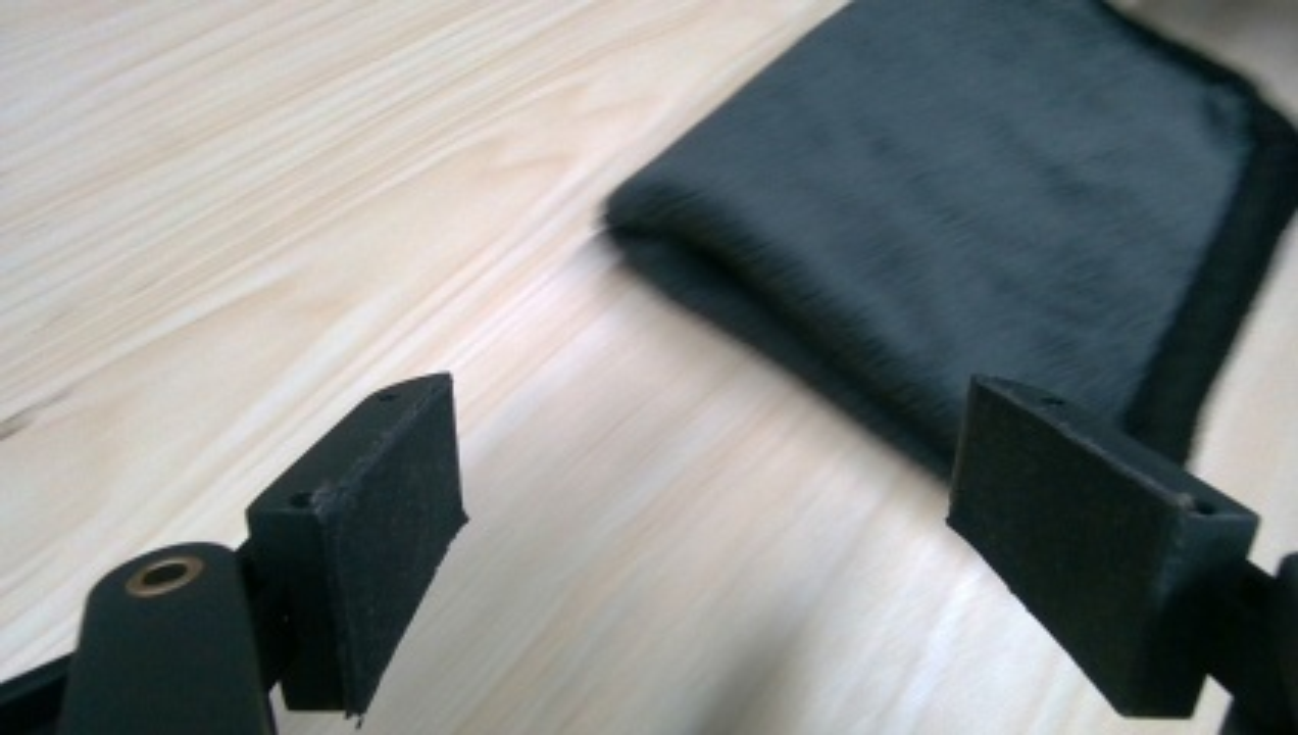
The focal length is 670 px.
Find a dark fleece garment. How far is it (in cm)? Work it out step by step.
Position in the image: (984, 194)
Edges: (741, 89), (1225, 347)
Span in the image = √((1225 - 741)² + (347 - 89)²) = 548 px
True span ≈ 15.7 cm
Distance from the camera = focal length × true span / span in the image = 670 × 15.7 / 548 = 19.2 cm
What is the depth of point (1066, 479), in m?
0.076
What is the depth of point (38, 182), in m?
0.185
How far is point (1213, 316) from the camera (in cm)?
18.5
